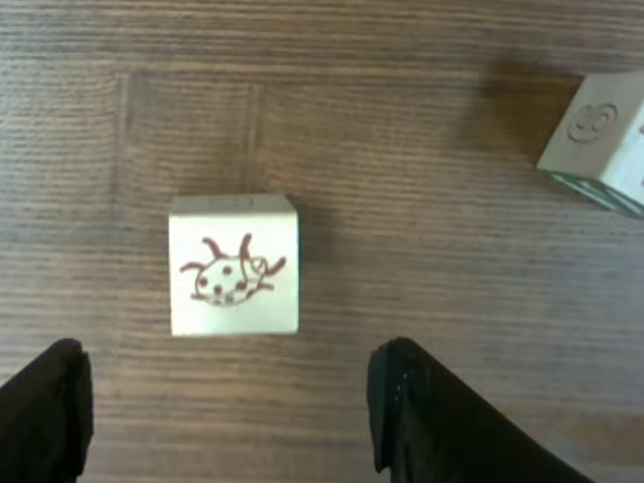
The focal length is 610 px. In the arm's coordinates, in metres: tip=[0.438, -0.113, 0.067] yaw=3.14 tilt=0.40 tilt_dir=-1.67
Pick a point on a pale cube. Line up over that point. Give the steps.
Pale cube: pixel (231, 232)
Spot straight below the gripper: (229, 287)
Gap right in the picture ≈ 0.000 m
Gap up in the picture ≈ 0.013 m
Picture right, in the arm's axes = (cos(yaw), sin(yaw)) = (cos(3.14), sin(3.14)) = (-1.000, 0.002)
Picture up, in the arm's axes = (-sin(yaw), cos(yaw)) = (-0.002, -1.000)
Move = gap right × picture right + gap up × picture up = 0.000 × (-1.000, 0.002) + 0.013 × (-0.002, -1.000) = (0.000, -0.013) m
New position = tip + move = (0.438, -0.113) + (0.000, -0.013) = (0.438, -0.126) m
Distance to move = √(0.000² + (-0.013)²) = 0.013 m
Already lined up (within 0.02 m)? 0.013 < 0.02, so yes
